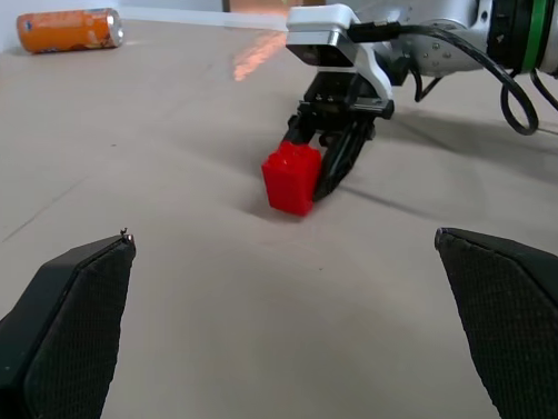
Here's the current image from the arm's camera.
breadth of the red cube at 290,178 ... 3.8 centimeters
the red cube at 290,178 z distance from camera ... 29.3 centimeters
